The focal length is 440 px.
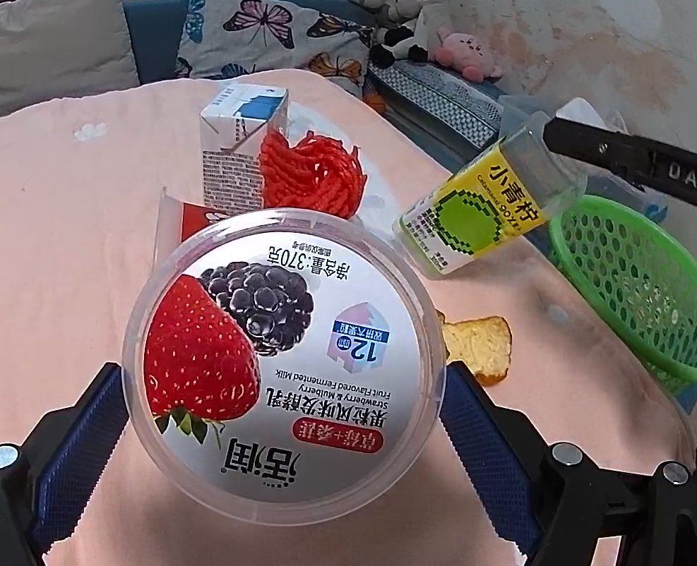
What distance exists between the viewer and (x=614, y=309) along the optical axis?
21.03 inches

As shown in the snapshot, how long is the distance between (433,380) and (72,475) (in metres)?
0.092

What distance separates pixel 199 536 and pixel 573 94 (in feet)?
4.144

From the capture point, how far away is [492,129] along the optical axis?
40.58 inches

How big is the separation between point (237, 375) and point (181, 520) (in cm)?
10.8

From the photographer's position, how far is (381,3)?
126.9cm

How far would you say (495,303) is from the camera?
0.310 meters

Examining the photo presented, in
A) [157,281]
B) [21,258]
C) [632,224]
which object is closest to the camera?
[157,281]

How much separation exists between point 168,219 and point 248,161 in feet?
0.234

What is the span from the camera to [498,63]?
3.924 ft

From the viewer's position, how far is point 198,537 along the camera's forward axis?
16.0 centimetres

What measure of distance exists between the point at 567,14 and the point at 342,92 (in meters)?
0.857

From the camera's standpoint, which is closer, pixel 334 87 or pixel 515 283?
pixel 515 283

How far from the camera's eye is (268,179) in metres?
0.204

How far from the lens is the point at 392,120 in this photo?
1.324m

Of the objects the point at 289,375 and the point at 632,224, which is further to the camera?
the point at 632,224

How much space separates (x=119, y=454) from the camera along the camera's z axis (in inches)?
6.98

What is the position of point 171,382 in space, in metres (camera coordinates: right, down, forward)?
(-0.045, 0.027, 0.106)

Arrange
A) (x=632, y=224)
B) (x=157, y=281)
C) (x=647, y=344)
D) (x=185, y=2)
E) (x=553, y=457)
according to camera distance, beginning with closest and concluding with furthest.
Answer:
1. (x=553, y=457)
2. (x=157, y=281)
3. (x=647, y=344)
4. (x=632, y=224)
5. (x=185, y=2)

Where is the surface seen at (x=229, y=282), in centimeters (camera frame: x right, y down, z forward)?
(-3.1, 0.0, 11.1)

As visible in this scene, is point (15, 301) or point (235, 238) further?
point (15, 301)

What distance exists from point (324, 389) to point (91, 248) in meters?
0.247

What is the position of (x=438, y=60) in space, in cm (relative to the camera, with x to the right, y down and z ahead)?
(30.3, -67.9, 121.0)
